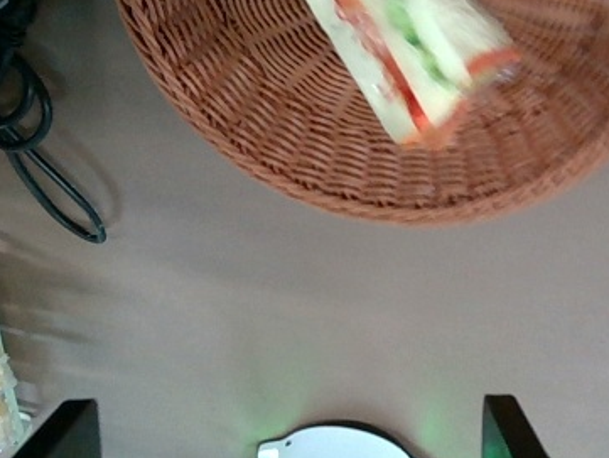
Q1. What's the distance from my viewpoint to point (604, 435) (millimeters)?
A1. 586 mm

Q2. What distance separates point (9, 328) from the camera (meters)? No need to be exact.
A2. 0.68 m

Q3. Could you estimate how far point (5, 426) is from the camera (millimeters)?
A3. 709 mm

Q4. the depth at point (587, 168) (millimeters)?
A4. 341 mm

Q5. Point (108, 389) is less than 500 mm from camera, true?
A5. Nope

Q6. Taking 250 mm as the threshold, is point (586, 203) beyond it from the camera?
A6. Yep

